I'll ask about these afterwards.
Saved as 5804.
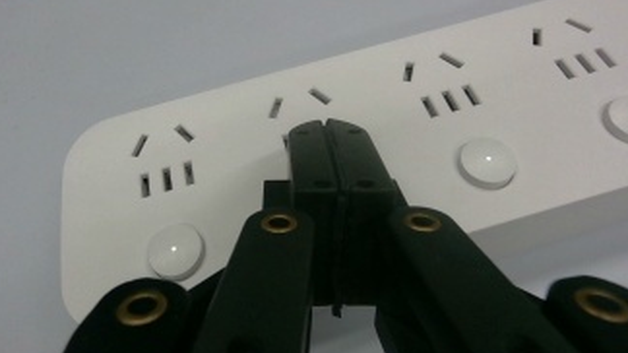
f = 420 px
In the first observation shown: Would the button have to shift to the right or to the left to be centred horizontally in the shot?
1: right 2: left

2: left

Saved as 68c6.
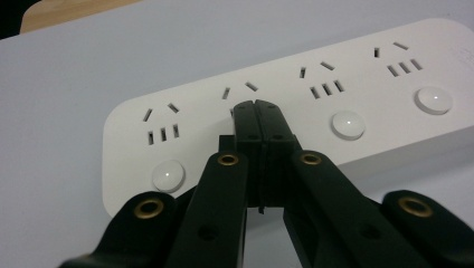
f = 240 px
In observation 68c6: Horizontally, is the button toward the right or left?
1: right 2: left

1: right

